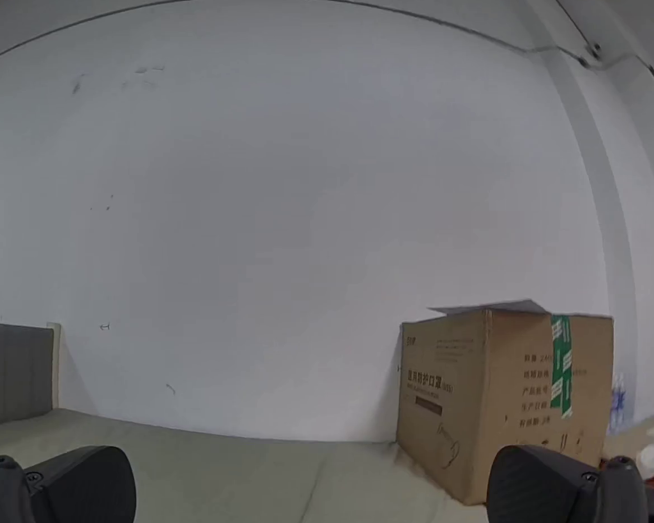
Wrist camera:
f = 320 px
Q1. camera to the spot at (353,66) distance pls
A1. 161.9 cm

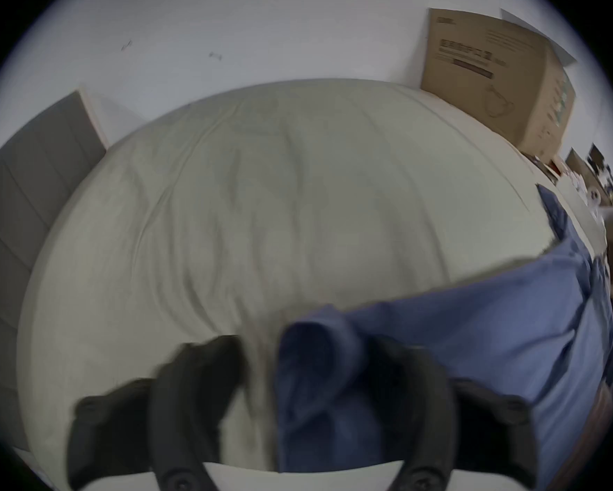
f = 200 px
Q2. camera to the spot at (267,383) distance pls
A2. 10.5 cm

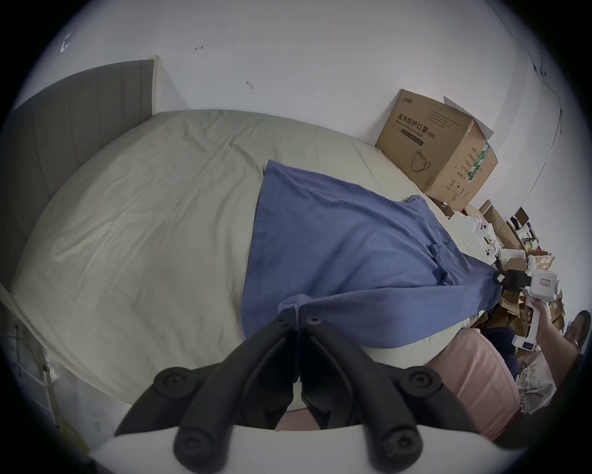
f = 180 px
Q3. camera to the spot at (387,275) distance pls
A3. 27.0 cm

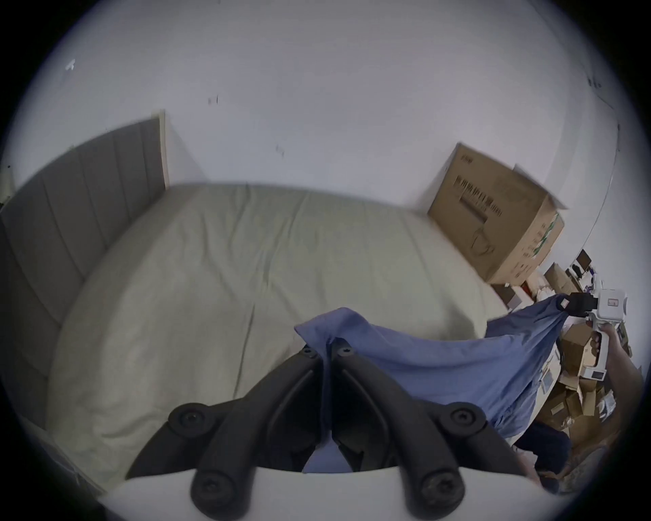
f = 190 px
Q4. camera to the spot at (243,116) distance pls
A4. 63.0 cm

